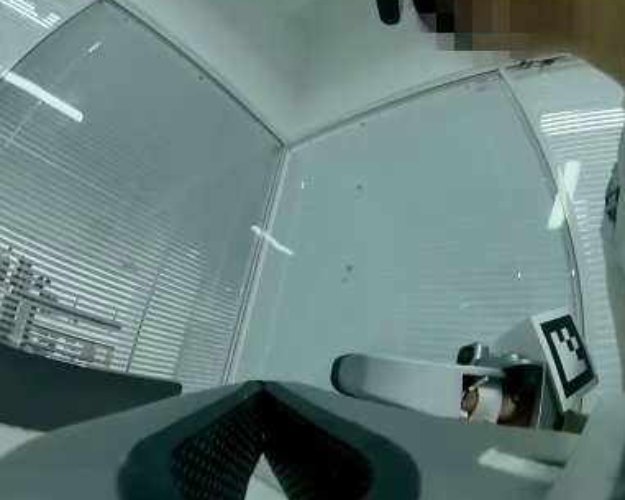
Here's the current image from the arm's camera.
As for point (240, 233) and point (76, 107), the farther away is point (240, 233).
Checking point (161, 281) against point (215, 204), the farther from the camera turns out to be point (215, 204).
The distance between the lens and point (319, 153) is one thousand two hundred fifty-five millimetres.
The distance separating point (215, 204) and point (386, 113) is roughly eight hundred ninety-two millimetres.
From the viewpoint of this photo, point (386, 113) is one thousand one hundred two millimetres away.
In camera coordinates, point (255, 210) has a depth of one thousand one hundred eighty-one millimetres.
